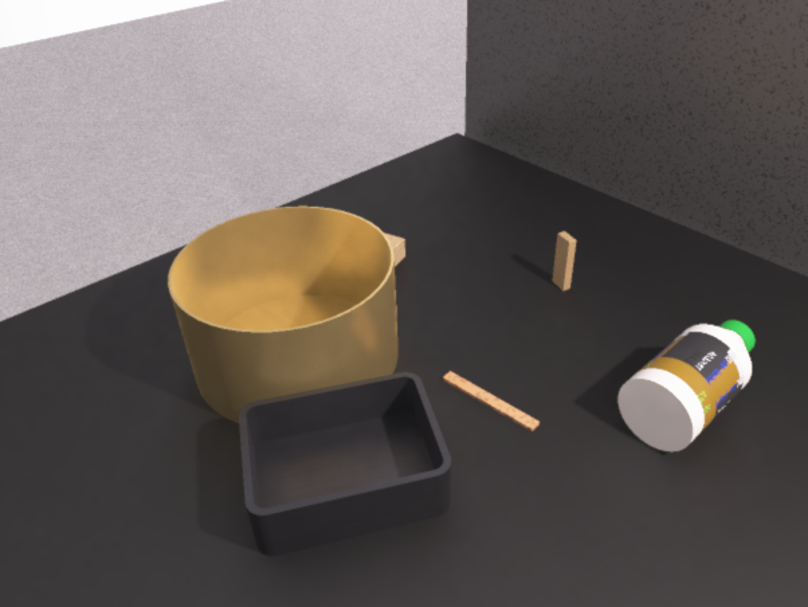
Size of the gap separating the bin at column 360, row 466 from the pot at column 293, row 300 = 4 mm
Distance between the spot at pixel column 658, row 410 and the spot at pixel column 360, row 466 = 217 mm
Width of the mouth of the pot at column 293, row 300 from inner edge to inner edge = 170 mm
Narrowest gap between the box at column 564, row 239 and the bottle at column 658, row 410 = 132 mm
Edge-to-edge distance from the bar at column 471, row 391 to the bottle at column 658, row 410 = 61 mm
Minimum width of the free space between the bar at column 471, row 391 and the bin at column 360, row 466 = 43 mm
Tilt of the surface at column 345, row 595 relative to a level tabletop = 0 degrees
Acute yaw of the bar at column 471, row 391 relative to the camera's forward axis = 46 degrees
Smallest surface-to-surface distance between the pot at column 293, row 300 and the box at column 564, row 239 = 171 mm
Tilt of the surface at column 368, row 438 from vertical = 90 degrees
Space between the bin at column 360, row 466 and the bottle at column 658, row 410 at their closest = 141 mm
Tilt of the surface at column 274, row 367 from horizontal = 90 degrees
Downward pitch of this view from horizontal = 37 degrees
